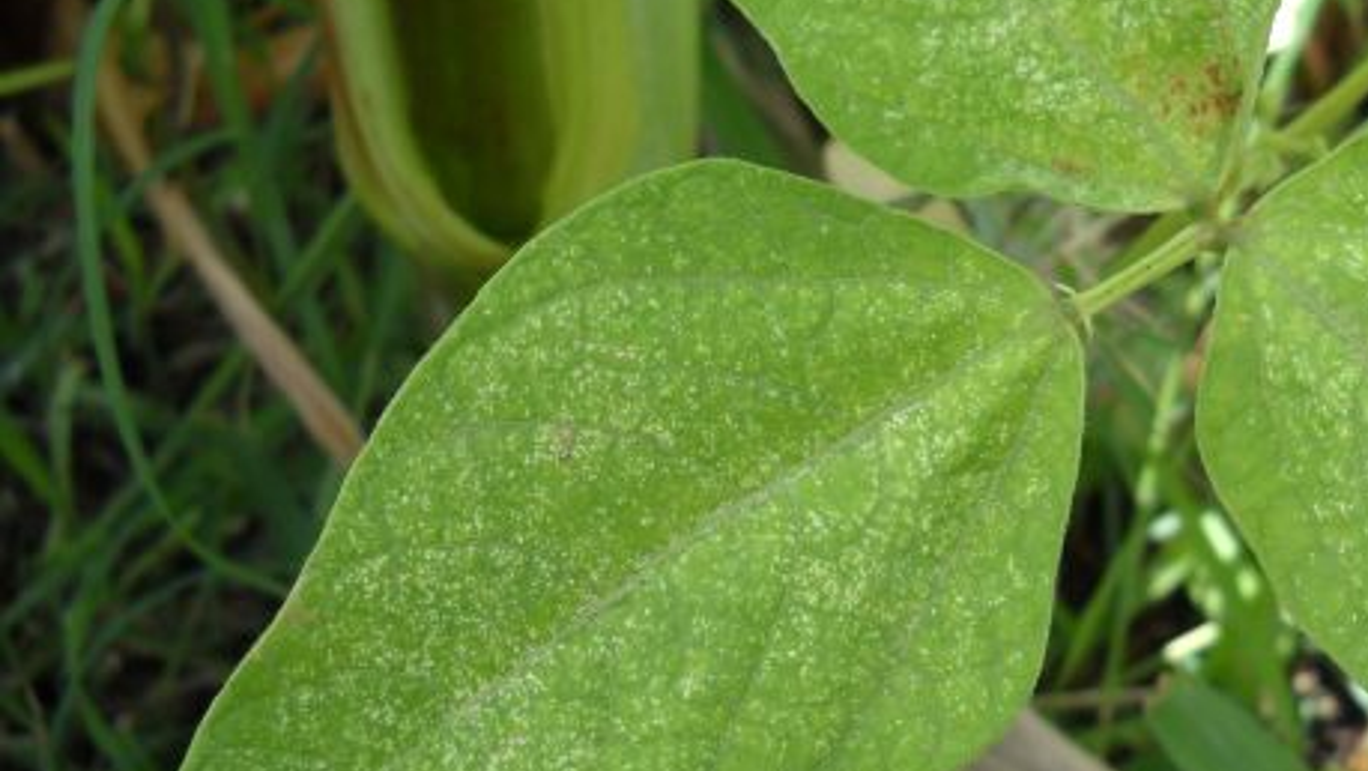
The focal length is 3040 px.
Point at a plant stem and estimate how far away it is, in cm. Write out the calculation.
Position in the image: (1148, 267)
Edges: (1076, 309), (1217, 228)
Span in the image = sqrt((1217 - 1076)**2 + (309 - 228)**2) = 163 px
True span ~ 1.4 cm
Depth = focal length * true span / span in the image = 3040 * 1.4 / 163 = 26.1 cm
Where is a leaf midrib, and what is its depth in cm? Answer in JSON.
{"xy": [583, 617], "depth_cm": 24.3}
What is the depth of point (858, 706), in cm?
24.5
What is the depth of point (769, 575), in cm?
24.6
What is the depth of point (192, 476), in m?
0.378
